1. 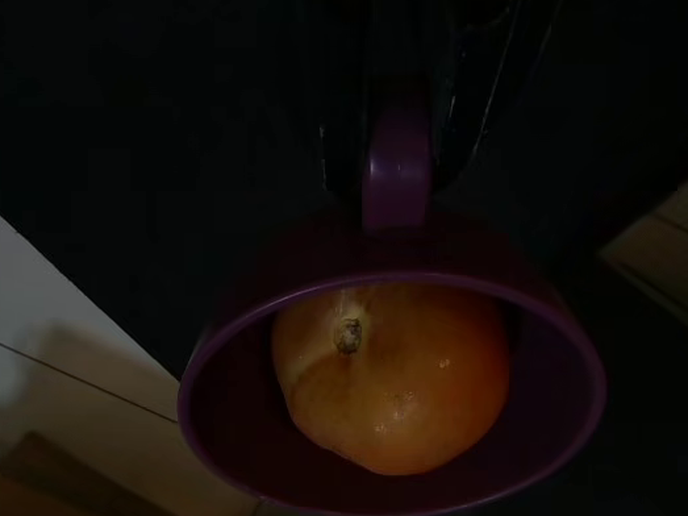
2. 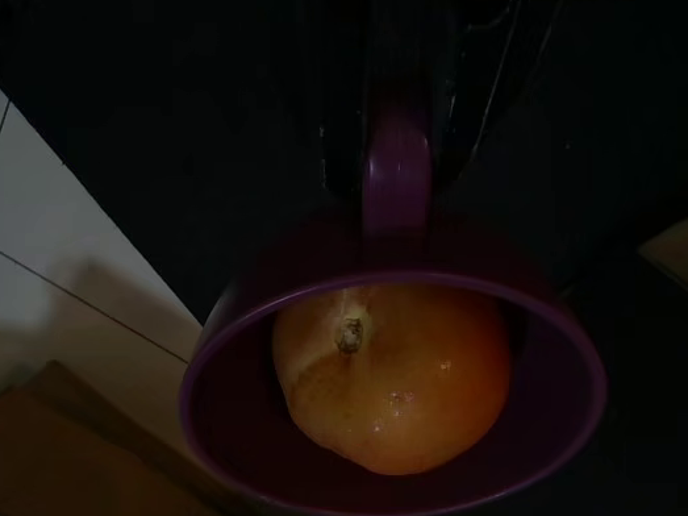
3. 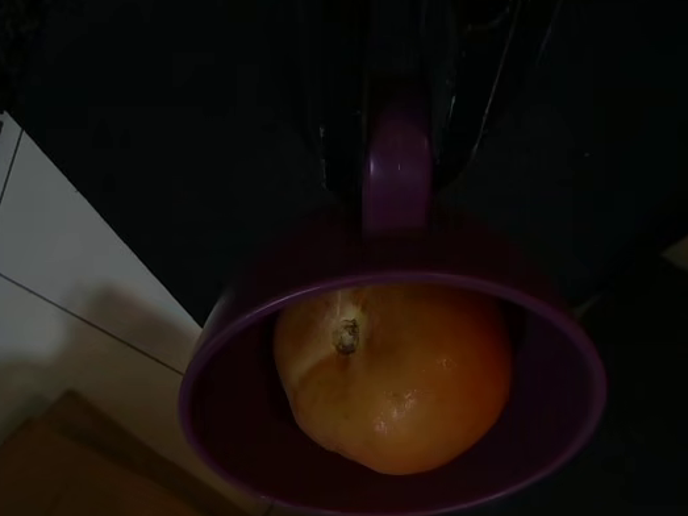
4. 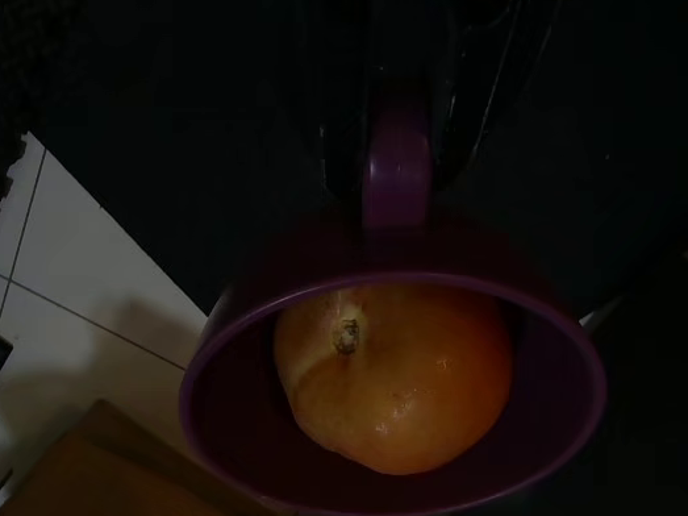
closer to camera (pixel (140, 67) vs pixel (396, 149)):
pixel (396, 149)
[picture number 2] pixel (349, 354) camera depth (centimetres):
11.9
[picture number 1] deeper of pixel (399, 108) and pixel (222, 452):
pixel (222, 452)
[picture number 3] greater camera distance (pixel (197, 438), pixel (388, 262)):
pixel (197, 438)
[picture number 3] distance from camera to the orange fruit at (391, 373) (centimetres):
11.3
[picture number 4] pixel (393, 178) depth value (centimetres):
7.5
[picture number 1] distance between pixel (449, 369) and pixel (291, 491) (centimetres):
5.2
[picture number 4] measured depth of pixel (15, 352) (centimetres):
76.7
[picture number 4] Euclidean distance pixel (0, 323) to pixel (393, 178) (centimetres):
83.6
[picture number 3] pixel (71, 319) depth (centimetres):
71.4
